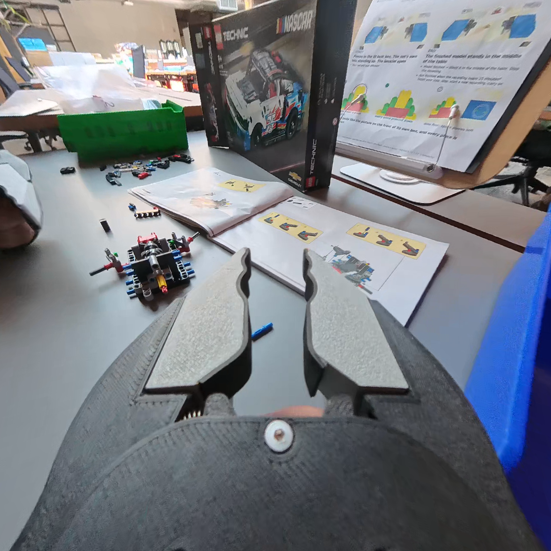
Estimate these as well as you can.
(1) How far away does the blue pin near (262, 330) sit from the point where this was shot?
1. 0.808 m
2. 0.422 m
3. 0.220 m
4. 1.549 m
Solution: 3. 0.220 m
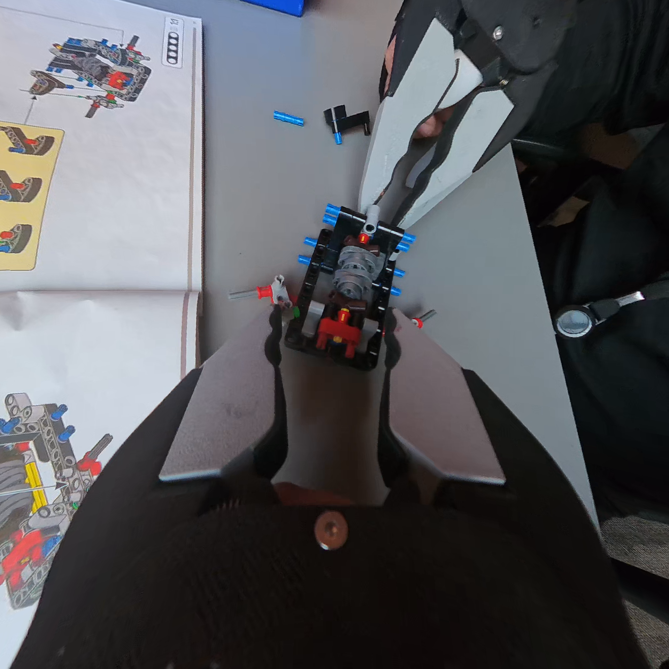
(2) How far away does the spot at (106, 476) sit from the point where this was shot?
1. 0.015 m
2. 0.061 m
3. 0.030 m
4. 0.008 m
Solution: 2. 0.061 m
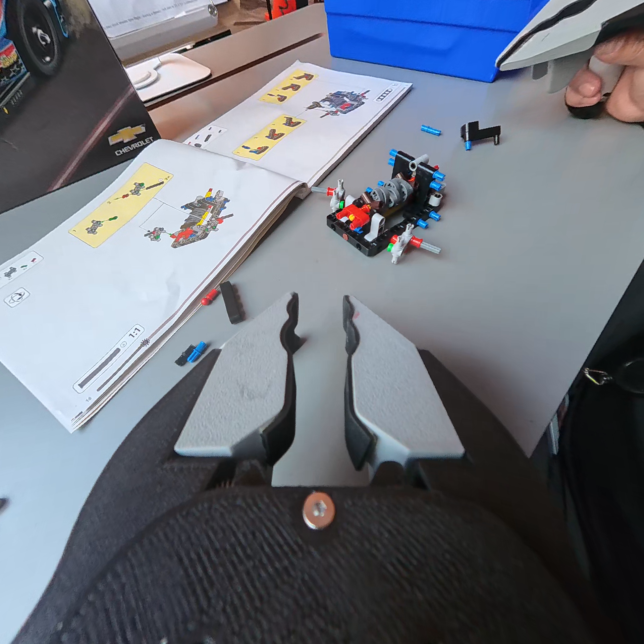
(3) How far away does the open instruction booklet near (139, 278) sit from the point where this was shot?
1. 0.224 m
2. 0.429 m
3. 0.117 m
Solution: 1. 0.224 m
